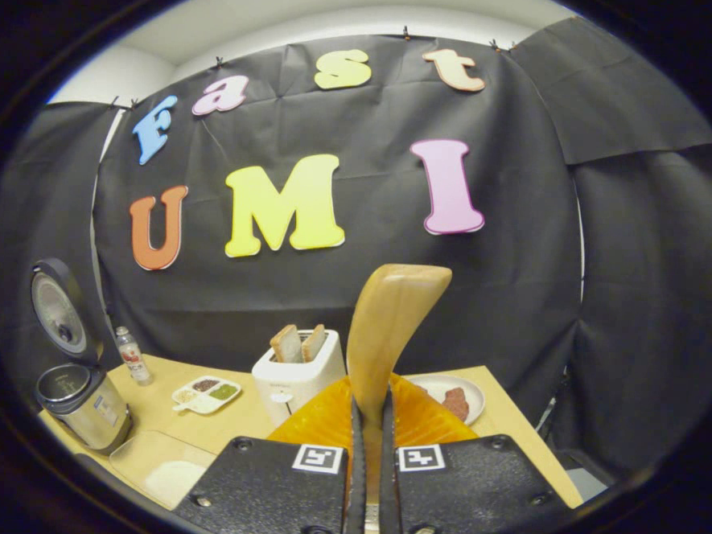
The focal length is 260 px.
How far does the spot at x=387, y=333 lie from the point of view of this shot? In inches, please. 3.7 in
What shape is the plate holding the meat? Round
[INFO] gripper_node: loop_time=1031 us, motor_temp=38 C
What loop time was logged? 1031 us
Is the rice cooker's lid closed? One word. No
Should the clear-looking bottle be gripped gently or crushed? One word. Gently
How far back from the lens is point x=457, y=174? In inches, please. 24.8 in
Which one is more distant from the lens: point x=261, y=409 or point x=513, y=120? point x=513, y=120
